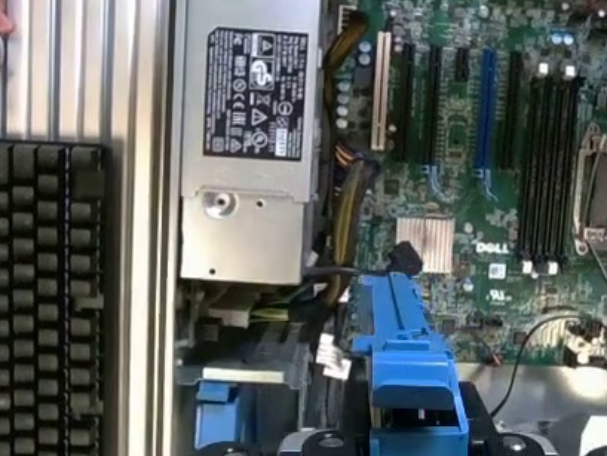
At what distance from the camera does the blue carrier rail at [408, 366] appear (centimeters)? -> 12.3 cm
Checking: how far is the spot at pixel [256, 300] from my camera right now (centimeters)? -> 41.0 cm
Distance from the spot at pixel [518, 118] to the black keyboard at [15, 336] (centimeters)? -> 42.3 cm
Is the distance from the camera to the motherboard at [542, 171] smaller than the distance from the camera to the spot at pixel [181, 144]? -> no
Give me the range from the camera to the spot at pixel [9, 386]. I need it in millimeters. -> 473 mm
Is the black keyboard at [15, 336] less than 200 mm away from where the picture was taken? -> no
